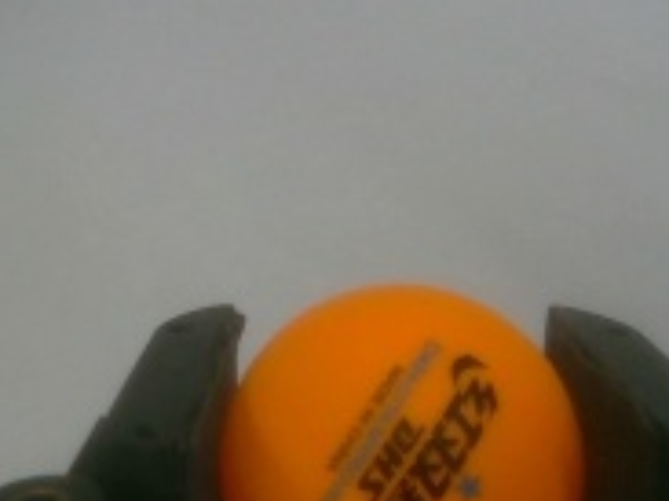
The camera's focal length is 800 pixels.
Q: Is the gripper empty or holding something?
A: Holding something
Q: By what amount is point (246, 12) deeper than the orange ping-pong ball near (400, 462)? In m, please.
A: 0.182 metres
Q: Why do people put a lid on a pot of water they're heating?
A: A lid traps heat, so the water boils faster and uses less energy.
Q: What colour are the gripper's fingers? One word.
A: Black
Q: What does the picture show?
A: An orange ping-pong ball with dark printed markings sits between two dark gripper fingers against a plain grey background.
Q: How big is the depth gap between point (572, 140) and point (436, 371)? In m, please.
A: 0.137 metres
